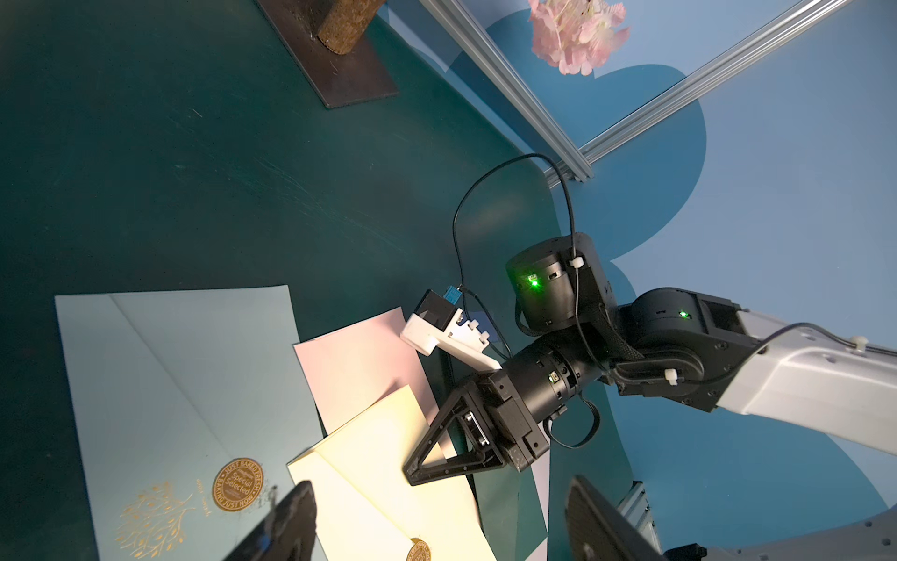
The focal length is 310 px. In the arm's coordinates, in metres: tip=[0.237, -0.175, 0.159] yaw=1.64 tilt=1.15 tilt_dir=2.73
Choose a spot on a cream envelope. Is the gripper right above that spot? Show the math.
Cream envelope: at (366, 450)
Going straight down, the gripper lands at: (264, 480)
Error right in the picture ≈ 0.068 m
Error up in the picture ≈ 0.018 m
Picture right, in the arm's axes = (cos(yaw), sin(yaw)) = (cos(1.64), sin(1.64)) = (-0.069, 0.998)
Picture up, in the arm's axes = (-sin(yaw), cos(yaw)) = (-0.998, -0.069)
Move = error right × picture right + error up × picture up = 0.068 × (-0.069, 0.998) + 0.018 × (-0.998, -0.069) = (-0.023, 0.067) m
Goal = tip + move = (0.237, -0.175) + (-0.023, 0.067) = (0.214, -0.108) m
Distance to move = √((-0.023)² + 0.067²) = 0.071 m
Lined up (within 0.02 m)? 0.071 ≥ 0.02, so no
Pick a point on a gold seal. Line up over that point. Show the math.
Gold seal: at (238, 480)
Going straight down, the gripper lands at: (264, 480)
Error right in the picture ≈ -0.014 m
Error up in the picture ≈ 0.000 m
Picture right, in the arm's axes = (cos(yaw), sin(yaw)) = (cos(1.64), sin(1.64)) = (-0.069, 0.998)
Picture up, in the arm's axes = (-sin(yaw), cos(yaw)) = (-0.998, -0.069)
Move = error right × picture right + error up × picture up = -0.014 × (-0.069, 0.998) + 0.000 × (-0.998, -0.069) = (0.001, -0.014) m
Goal = tip + move = (0.237, -0.175) + (0.001, -0.014) = (0.238, -0.189) m
Distance to move = √(0.001² + (-0.014)²) = 0.014 m
Already lined up (within 0.02 m)? 0.014 < 0.02, so yes
